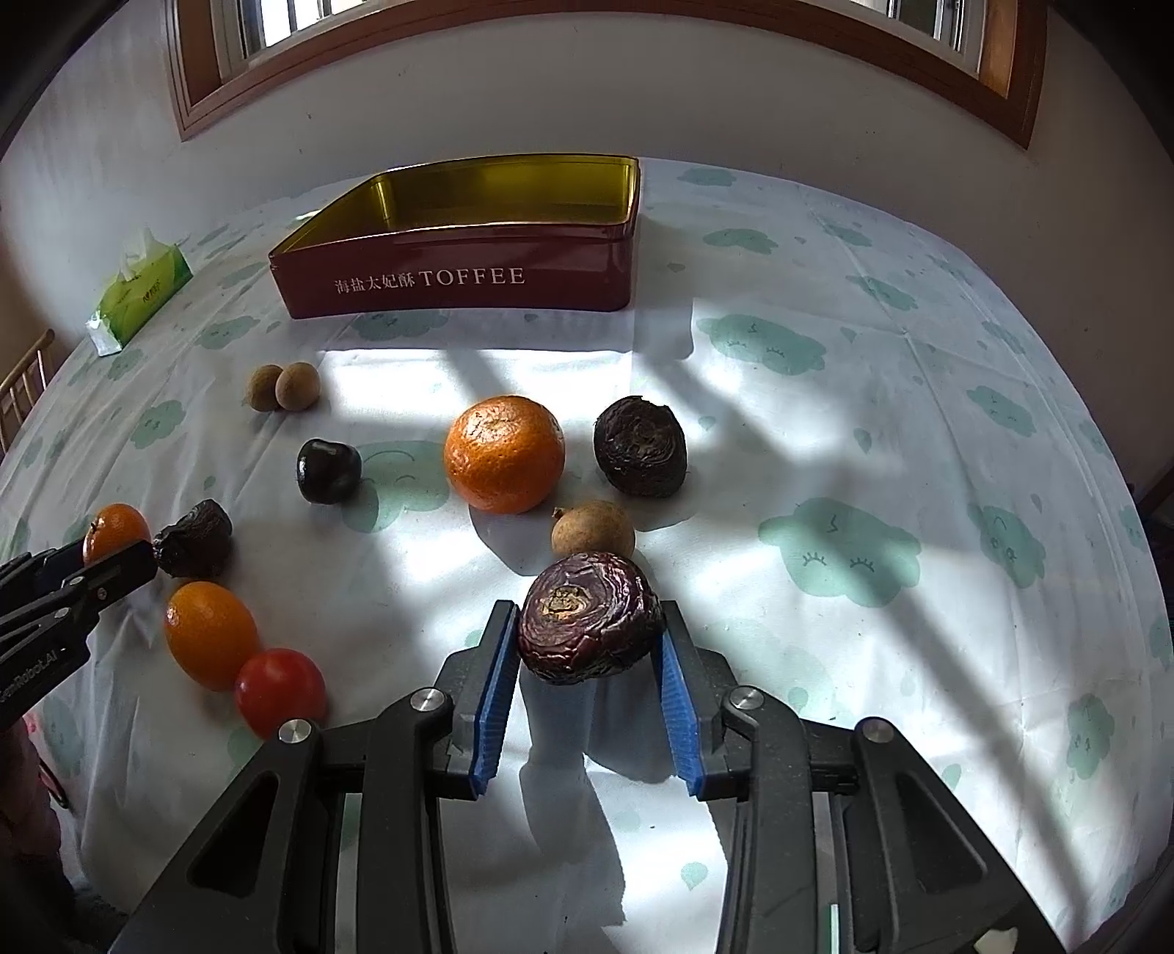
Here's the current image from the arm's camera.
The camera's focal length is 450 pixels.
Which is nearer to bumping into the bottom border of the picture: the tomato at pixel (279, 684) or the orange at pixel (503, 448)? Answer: the tomato
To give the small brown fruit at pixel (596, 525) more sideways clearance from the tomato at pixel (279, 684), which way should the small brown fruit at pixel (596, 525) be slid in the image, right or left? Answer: right
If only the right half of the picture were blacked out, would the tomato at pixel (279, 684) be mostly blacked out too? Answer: no
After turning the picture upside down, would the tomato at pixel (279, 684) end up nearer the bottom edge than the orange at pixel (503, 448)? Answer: no
